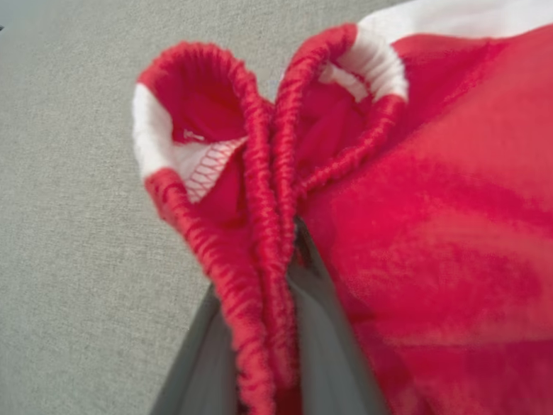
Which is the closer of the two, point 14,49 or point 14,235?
point 14,235

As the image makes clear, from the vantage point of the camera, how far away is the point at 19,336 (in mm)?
225

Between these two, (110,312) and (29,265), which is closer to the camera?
(110,312)

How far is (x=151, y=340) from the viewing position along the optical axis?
16.9cm

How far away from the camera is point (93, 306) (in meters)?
0.194

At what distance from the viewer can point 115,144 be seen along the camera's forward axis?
220mm

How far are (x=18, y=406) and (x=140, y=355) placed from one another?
124 mm

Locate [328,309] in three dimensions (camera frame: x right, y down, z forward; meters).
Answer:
(0.010, 0.020, 0.069)

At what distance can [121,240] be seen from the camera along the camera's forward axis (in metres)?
0.194

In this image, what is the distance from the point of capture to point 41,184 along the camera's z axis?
0.830ft

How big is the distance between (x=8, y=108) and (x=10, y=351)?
0.778 feet

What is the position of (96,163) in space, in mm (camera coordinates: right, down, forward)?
(-120, -29, 225)

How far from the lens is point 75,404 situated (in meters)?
0.188

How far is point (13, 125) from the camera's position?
12.12 inches

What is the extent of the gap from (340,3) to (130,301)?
18.6 centimetres

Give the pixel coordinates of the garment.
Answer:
(513, 193)

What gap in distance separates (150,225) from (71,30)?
257 millimetres
